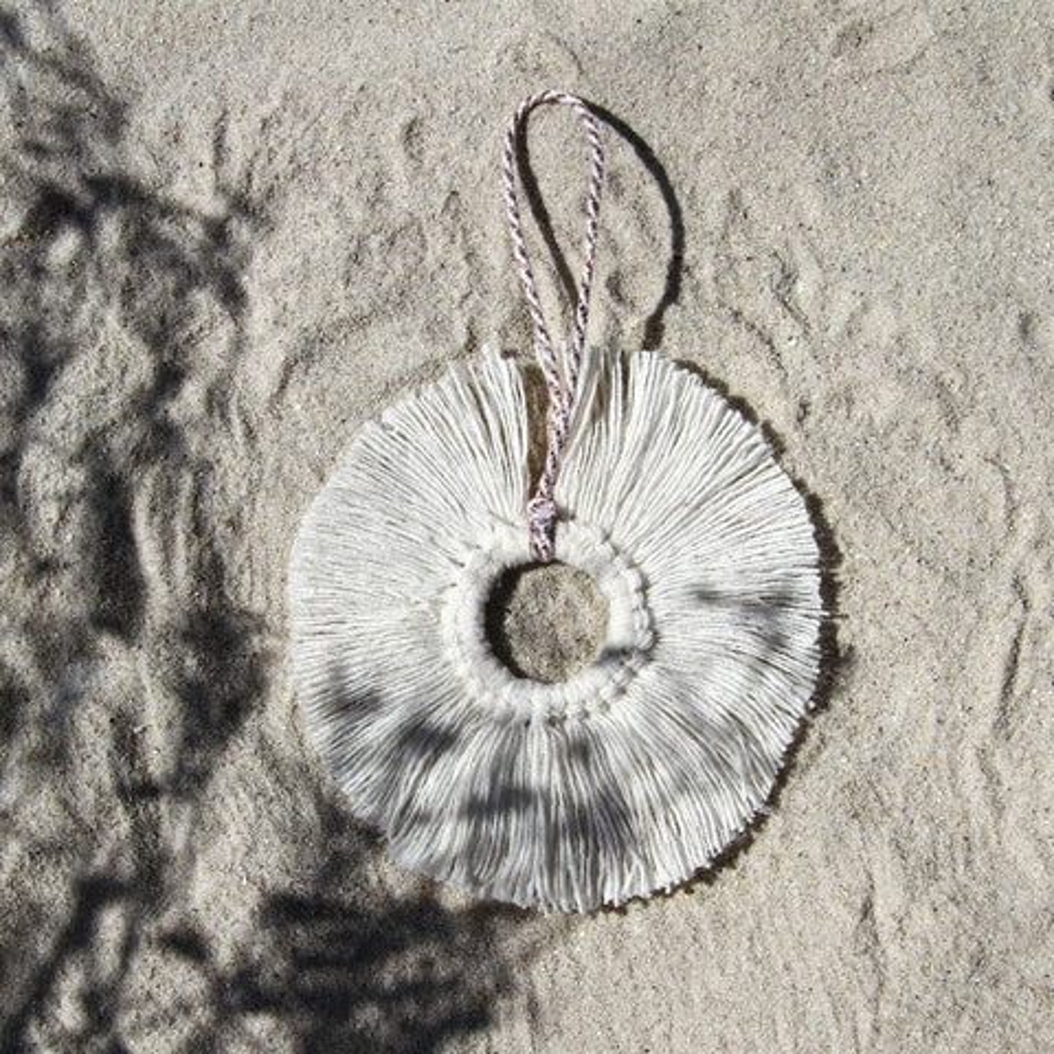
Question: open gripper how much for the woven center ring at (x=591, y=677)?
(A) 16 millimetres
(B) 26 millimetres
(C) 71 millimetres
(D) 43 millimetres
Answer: (D)

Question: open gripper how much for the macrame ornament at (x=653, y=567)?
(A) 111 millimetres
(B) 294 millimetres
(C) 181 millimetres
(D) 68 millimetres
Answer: (A)

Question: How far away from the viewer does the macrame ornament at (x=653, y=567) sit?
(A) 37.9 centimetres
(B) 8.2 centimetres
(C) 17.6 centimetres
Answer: (A)

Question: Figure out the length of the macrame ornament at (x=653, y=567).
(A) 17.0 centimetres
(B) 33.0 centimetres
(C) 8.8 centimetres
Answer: (A)

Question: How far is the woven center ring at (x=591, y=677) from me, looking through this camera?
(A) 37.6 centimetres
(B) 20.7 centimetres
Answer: (A)

